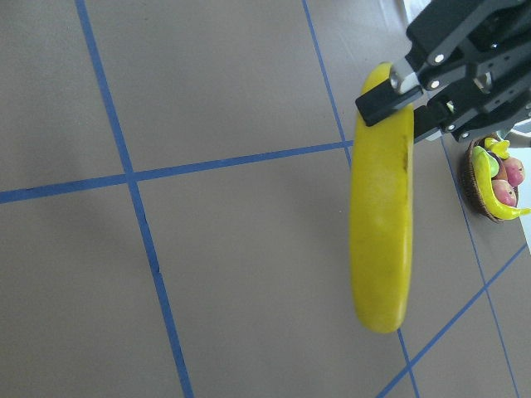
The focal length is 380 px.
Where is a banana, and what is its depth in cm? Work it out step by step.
Location: (392, 144)
Endpoints: (380, 332), (381, 121)
Span in the image = sqrt((381 - 380)^2 + (332 - 121)^2) = 211 px
True span: about 15.3 cm
Distance = focal length * true span / span in the image = 380 * 15.3 / 211 = 27.6 cm
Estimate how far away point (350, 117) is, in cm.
70.5
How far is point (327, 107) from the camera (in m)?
0.67
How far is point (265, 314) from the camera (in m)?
0.48
